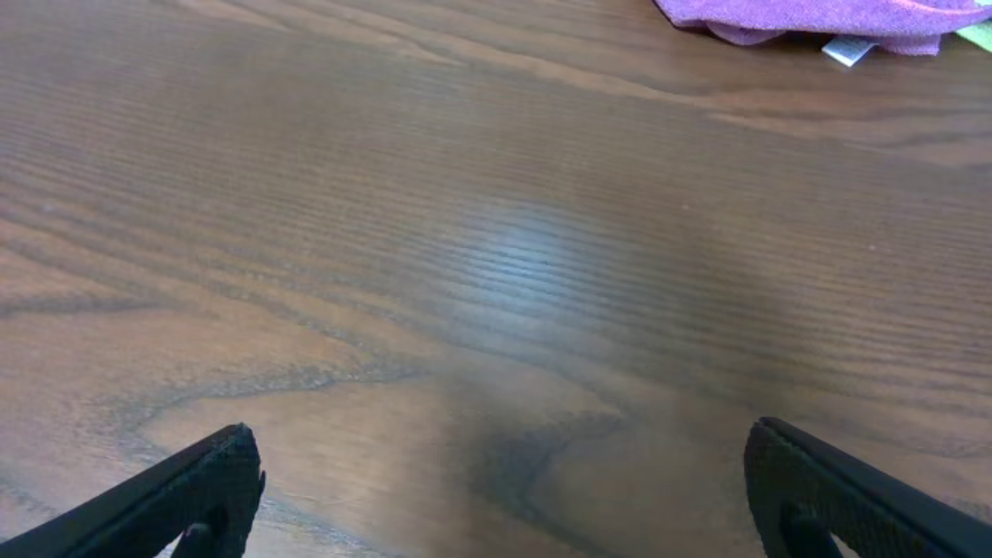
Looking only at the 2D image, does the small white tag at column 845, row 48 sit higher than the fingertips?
Yes.

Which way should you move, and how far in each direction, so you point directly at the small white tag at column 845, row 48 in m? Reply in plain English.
In the plane perpendicular to the gripper's axis, the tool must move to align with the small white tag at column 845, row 48 by 0.224 metres to the right and 0.072 metres up.

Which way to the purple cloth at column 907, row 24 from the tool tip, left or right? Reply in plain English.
From the hand's current position, the purple cloth is to the right.

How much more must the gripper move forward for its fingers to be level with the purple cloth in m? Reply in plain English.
The approach depth from the fingertips to the purple cloth is about 0.242 metres.

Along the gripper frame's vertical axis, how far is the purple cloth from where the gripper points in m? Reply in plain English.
In the gripper frame, the vertical correction needed to align with the purple cloth is 0.084 metres up.

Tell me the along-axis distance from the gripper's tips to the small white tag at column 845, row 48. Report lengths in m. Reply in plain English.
Moving straight along its axis, the tool tip reaches the level of the small white tag at column 845, row 48 after 0.279 metres.

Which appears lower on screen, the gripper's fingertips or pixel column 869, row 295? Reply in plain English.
In the shot, the gripper's fingertips appear lower than pixel column 869, row 295.

